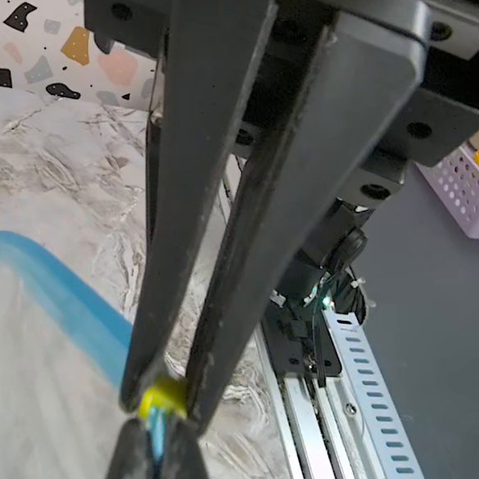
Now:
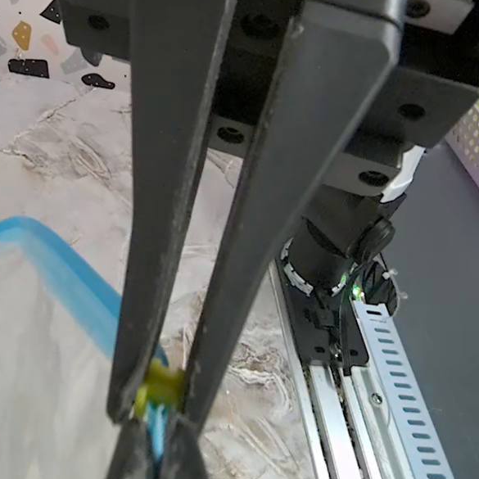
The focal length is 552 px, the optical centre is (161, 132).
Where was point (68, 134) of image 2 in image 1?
[34, 146]
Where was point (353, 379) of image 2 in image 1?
[327, 390]
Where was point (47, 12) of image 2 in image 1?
[10, 20]
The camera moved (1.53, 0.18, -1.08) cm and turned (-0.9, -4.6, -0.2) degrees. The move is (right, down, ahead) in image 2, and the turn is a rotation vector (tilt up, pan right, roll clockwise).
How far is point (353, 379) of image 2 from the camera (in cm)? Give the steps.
Match in image 1: (327, 390)
Lens distortion: small, but non-square pixels can throw off triangulation
Depth by eye: about 51.6 cm
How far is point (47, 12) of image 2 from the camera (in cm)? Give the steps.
Match in image 1: (10, 20)
Lens distortion: small, but non-square pixels can throw off triangulation
Depth by eye: about 73.7 cm
